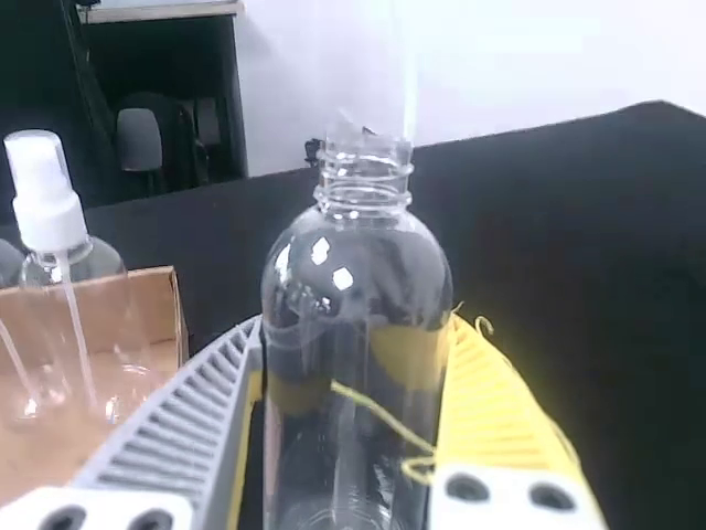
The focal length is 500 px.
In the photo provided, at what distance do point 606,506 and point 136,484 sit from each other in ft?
0.76

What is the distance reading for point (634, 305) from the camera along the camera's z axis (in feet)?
1.19

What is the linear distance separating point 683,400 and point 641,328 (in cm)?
6.5

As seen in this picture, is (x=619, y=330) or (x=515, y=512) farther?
(x=619, y=330)

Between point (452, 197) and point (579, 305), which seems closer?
point (579, 305)

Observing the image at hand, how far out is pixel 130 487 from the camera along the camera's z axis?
79mm

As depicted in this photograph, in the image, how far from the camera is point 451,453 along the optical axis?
3.39 inches

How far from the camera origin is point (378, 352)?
103 millimetres

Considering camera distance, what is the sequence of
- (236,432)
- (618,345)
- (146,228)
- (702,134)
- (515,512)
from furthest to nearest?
(702,134), (146,228), (618,345), (236,432), (515,512)

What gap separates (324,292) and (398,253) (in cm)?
1.7

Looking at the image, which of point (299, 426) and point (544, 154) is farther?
point (544, 154)

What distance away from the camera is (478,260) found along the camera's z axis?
0.42m

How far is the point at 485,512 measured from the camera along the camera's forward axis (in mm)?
70

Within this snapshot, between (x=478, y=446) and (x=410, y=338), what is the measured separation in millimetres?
24

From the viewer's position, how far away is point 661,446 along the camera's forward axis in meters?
0.26

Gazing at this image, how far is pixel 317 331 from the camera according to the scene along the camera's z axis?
0.340 feet

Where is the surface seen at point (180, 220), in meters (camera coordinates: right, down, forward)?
(-0.156, -0.037, 0.490)

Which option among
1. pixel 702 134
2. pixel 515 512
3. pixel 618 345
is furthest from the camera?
pixel 702 134

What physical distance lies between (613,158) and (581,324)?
0.35 meters

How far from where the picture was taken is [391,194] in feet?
0.34

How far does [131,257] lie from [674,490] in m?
0.41

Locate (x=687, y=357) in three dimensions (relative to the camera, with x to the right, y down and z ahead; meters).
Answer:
(0.218, 0.062, 0.315)

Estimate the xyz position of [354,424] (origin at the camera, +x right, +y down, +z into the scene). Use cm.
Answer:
(0.3, 3.6, 10.8)
